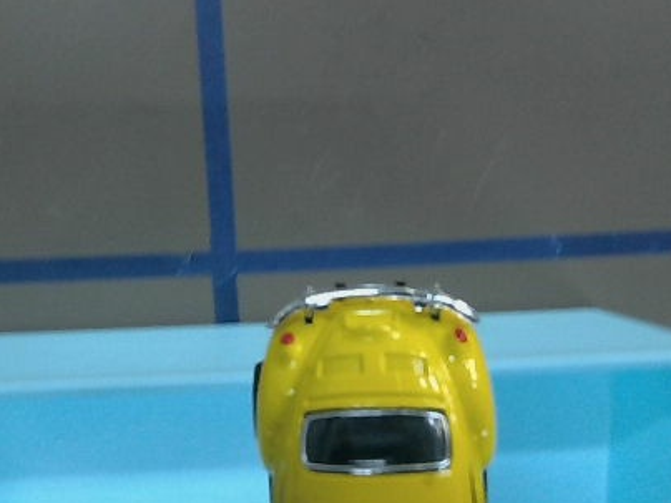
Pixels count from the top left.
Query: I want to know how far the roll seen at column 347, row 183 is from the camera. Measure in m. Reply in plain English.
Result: I can't tell, because I don't see any roll.
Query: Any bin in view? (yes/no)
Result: yes
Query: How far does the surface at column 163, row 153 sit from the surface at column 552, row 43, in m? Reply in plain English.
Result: Around 0.159 metres.
